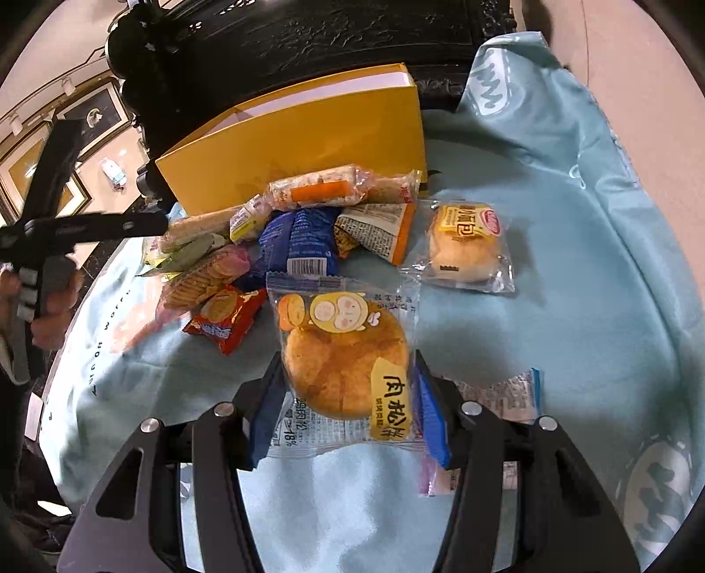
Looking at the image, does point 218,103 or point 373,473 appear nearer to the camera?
point 373,473

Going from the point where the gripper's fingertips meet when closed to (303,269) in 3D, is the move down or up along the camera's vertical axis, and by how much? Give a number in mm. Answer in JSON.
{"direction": "up", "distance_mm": 51}

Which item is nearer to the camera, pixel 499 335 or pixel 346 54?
pixel 499 335

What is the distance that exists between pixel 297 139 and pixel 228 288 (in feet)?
0.497

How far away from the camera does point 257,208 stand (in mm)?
245

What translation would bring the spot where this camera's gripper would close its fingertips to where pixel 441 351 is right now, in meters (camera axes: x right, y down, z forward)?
(0.056, 0.003, 0.029)

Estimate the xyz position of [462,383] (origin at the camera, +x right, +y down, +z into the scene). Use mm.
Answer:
(65, 55, 141)

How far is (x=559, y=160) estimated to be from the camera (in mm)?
240

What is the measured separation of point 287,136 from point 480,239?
0.640 ft

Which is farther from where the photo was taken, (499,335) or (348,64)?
(348,64)

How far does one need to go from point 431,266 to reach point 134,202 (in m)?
3.862

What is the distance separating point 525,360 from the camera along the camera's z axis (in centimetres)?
13.9

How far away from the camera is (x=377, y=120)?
203mm

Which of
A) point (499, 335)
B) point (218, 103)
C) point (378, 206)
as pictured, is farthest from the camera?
point (218, 103)

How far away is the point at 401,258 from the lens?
0.215m

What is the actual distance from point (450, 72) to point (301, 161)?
0.351m

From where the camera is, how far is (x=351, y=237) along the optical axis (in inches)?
8.64

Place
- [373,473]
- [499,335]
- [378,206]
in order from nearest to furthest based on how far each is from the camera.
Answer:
[373,473], [499,335], [378,206]

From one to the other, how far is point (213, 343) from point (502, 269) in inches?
9.06

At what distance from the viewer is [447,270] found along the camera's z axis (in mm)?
169

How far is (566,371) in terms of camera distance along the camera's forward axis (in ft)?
0.409

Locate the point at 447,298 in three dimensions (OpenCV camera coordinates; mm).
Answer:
(68, 7, 183)

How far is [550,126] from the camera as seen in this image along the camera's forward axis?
0.726 ft

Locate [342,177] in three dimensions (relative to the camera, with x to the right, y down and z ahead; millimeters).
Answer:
(-6, -85, 196)

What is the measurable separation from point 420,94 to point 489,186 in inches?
9.65

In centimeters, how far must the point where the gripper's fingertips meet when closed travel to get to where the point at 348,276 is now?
9.7

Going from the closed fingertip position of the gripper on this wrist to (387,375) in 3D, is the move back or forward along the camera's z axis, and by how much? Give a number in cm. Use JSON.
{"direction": "back", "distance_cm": 3.1}
